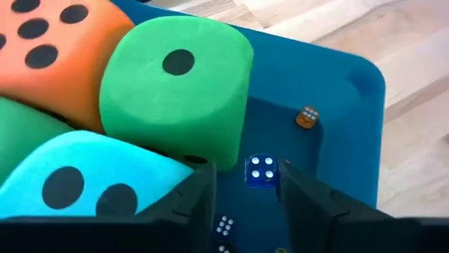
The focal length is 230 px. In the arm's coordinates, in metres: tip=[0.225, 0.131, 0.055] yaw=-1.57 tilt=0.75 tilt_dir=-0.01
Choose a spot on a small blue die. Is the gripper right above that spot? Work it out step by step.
Small blue die: at (262, 171)
Going straight down, the gripper lands at: (247, 168)
Offset right in the image ≈ 0.007 m
Offset up in the image ≈ -0.003 m
Image right, in the arm's axes = (cos(yaw), sin(yaw)) = (cos(-1.57), sin(-1.57)) = (0.001, -1.000)
Image up, in the arm's axes = (-sin(yaw), cos(yaw)) = (1.000, 0.001)
Move = offset right × image right + offset up × image up = 0.007 × (0.001, -1.000) + (-0.003) × (1.000, 0.001) = (-0.003, -0.007) m
New position = tip + move = (0.225, 0.131) + (-0.003, -0.007) = (0.222, 0.124) m
Distance to move = √((-0.003)² + (-0.007)²) = 0.008 m
Lined up (within 0.02 m)? 0.008 < 0.02, so yes
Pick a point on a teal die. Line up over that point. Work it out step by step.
Teal die: at (92, 186)
Going straight down, the gripper lands at: (247, 168)
Offset right in the image ≈ -0.066 m
Offset up in the image ≈ -0.011 m
Image right, in the arm's axes = (cos(yaw), sin(yaw)) = (cos(-1.57), sin(-1.57)) = (0.001, -1.000)
Image up, in the arm's axes = (-sin(yaw), cos(yaw)) = (1.000, 0.001)
Move = offset right × image right + offset up × image up = -0.066 × (0.001, -1.000) + (-0.011) × (1.000, 0.001) = (-0.011, 0.066) m
New position = tip + move = (0.225, 0.131) + (-0.011, 0.066) = (0.214, 0.197) m
Distance to move = √((-0.011)² + 0.066²) = 0.067 m
Lined up to begin with (within 0.02 m)? 0.067 ≥ 0.02, so no
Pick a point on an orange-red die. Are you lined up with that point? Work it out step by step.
Orange-red die: at (48, 48)
Going straight down, the gripper lands at: (247, 168)
Offset right in the image ≈ -0.107 m
Offset up in the image ≈ 0.062 m
Image right, in the arm's axes = (cos(yaw), sin(yaw)) = (cos(-1.57), sin(-1.57)) = (0.001, -1.000)
Image up, in the arm's axes = (-sin(yaw), cos(yaw)) = (1.000, 0.001)
Move = offset right × image right + offset up × image up = -0.107 × (0.001, -1.000) + 0.062 × (1.000, 0.001) = (0.062, 0.107) m
New position = tip + move = (0.225, 0.131) + (0.062, 0.107) = (0.287, 0.238) m
Distance to move = √(0.062² + 0.107²) = 0.124 m
Lined up (within 0.02 m)? 0.124 ≥ 0.02, so no
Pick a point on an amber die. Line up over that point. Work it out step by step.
Amber die: at (307, 117)
Going straight down, the gripper lands at: (247, 168)
Offset right in the image ≈ 0.057 m
Offset up in the image ≈ 0.056 m
Image right, in the arm's axes = (cos(yaw), sin(yaw)) = (cos(-1.57), sin(-1.57)) = (0.001, -1.000)
Image up, in the arm's axes = (-sin(yaw), cos(yaw)) = (1.000, 0.001)
Move = offset right × image right + offset up × image up = 0.057 × (0.001, -1.000) + 0.056 × (1.000, 0.001) = (0.056, -0.057) m
New position = tip + move = (0.225, 0.131) + (0.056, -0.057) = (0.281, 0.074) m
Distance to move = √(0.056² + (-0.057)²) = 0.080 m
Lined up to begin with (within 0.02 m)? 0.080 ≥ 0.02, so no
